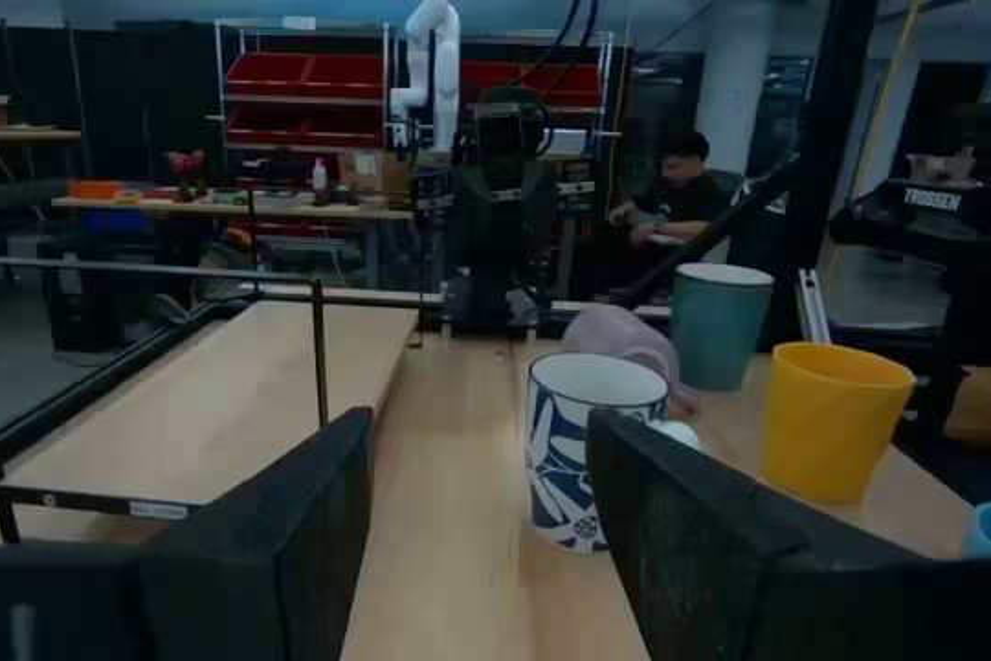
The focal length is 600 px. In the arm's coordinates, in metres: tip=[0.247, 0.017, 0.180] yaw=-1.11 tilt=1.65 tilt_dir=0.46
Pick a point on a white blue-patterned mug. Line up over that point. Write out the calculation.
White blue-patterned mug: pixel (577, 382)
Spot straight below the gripper: below the picture
Error right in the picture: about 0.078 m
Error up in the picture: about 0.239 m
Picture right, in the arm's axes = (cos(yaw), sin(yaw)) = (cos(-1.11), sin(-1.11)) = (0.445, -0.896)
Picture up, in the arm's axes = (-sin(yaw), cos(yaw)) = (0.896, 0.445)
Move = error right * picture right + error up * picture up = 0.078 * (0.445, -0.896) + 0.239 * (0.896, 0.445) = (0.249, 0.036) m
Target = tip + move = (0.247, 0.017) + (0.249, 0.036) = (0.496, 0.053) m
Distance to move = sqrt(0.249^2 + 0.036^2) = 0.252 m
Lined up to begin with (within 0.02 m)? 0.252 >= 0.02, so no
